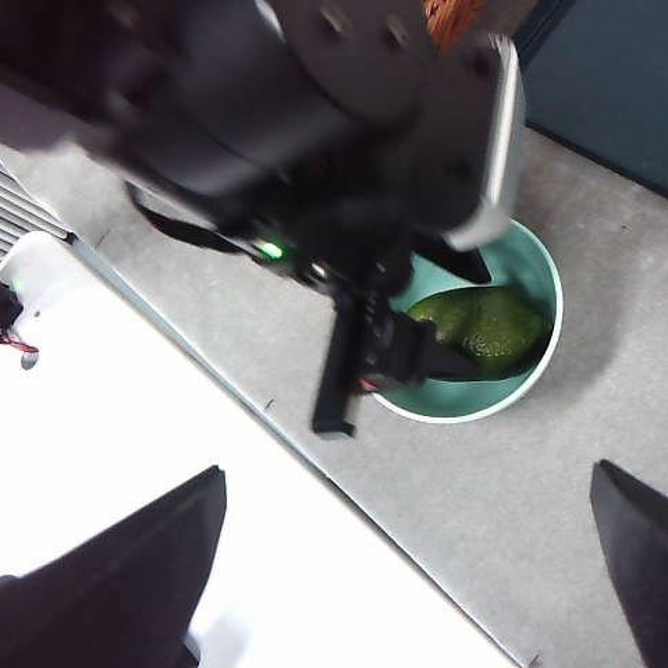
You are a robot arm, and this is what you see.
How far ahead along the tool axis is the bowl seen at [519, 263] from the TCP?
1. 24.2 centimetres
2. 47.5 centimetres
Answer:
1. 24.2 centimetres
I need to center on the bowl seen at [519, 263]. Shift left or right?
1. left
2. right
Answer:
2. right
